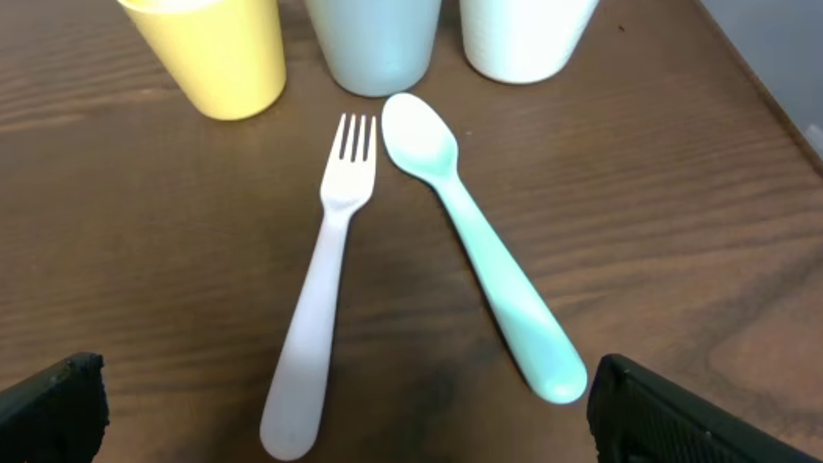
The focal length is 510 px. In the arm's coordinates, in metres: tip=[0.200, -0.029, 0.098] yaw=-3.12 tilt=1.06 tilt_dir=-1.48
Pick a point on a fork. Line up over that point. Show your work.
Fork: pixel (321, 312)
Going straight down, the gripper lands at: (374, 461)
Error right in the picture ≈ -0.021 m
Error up in the picture ≈ 0.057 m
Picture right, in the arm's axes = (cos(yaw), sin(yaw)) = (cos(-3.12), sin(-3.12)) = (-1.000, -0.022)
Picture up, in the arm's axes = (-sin(yaw), cos(yaw)) = (0.022, -1.000)
Move = error right × picture right + error up × picture up = -0.021 × (-1.000, -0.022) + 0.057 × (0.022, -1.000) = (0.022, -0.057) m
New position = tip + move = (0.200, -0.029) + (0.022, -0.057) = (0.222, -0.086) m
Distance to move = √(0.022² + (-0.057)²) = 0.061 m
Already lined up (within 0.02 m)? 0.061 ≥ 0.02, so no
